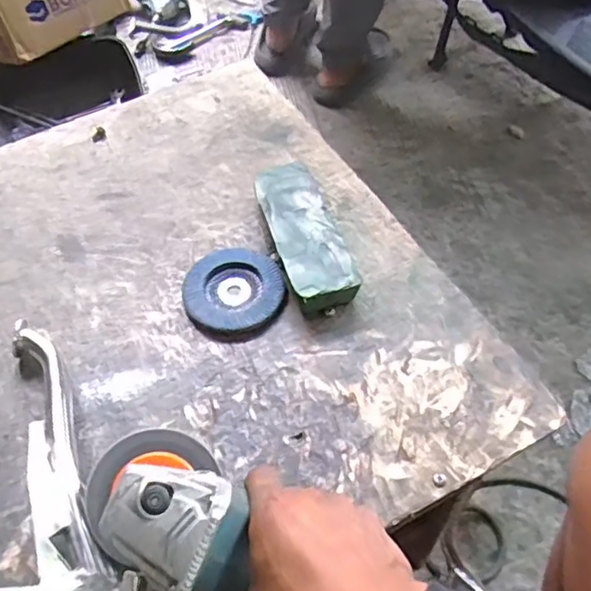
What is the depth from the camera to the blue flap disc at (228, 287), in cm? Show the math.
Edges: (181, 293), (286, 293)
Actual span parallel to the image plane ≈ 10.1 cm
Span in pixels = 286 − 181 = 105 px
Focal length ≈ 620 px
Depth = focal length × actual span / span in pixels = 620 × 10.1 / 105 = 59.6 cm
